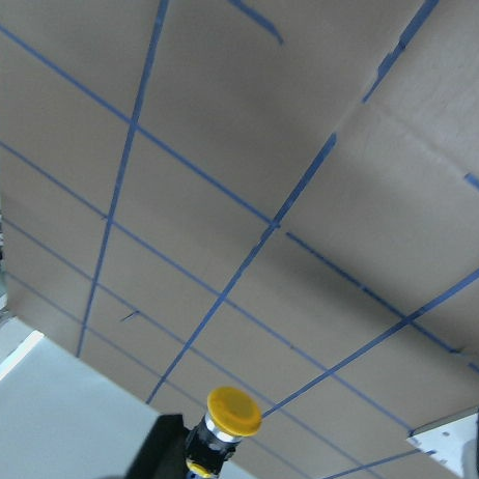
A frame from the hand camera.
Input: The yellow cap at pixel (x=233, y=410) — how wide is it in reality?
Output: 4.2 cm
